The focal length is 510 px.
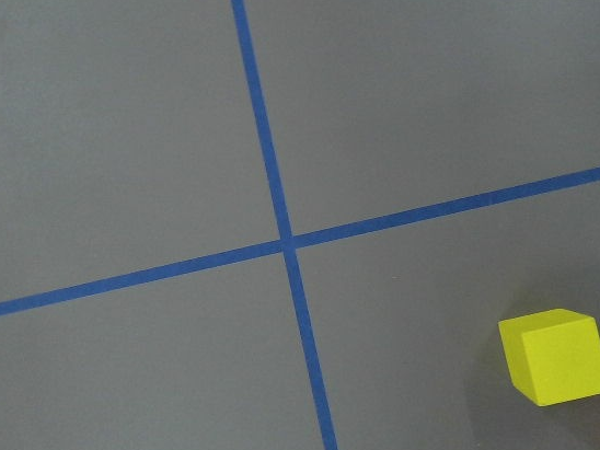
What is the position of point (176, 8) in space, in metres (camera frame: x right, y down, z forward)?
(-0.099, -0.175, 0.407)

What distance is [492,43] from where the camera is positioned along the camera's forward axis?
1.293ft

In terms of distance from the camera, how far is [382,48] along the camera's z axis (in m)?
0.398

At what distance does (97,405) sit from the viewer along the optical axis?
0.402m

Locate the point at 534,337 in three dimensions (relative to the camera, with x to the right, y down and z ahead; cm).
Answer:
(15.6, 7.5, 33.7)

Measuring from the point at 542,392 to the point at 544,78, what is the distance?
0.234 metres

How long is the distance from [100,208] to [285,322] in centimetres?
17.2

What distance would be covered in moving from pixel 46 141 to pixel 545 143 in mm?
395

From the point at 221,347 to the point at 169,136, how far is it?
0.172 metres

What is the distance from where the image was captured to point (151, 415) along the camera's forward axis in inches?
15.72

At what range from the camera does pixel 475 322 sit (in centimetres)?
38.9

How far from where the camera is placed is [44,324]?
1.331ft

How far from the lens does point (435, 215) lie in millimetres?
393

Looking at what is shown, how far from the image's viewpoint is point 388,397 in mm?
391

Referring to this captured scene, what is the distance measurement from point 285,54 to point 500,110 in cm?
17.5

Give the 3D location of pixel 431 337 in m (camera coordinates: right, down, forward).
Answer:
(0.101, 0.086, 0.390)

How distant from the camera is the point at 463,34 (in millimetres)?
395

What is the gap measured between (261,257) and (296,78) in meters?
0.145
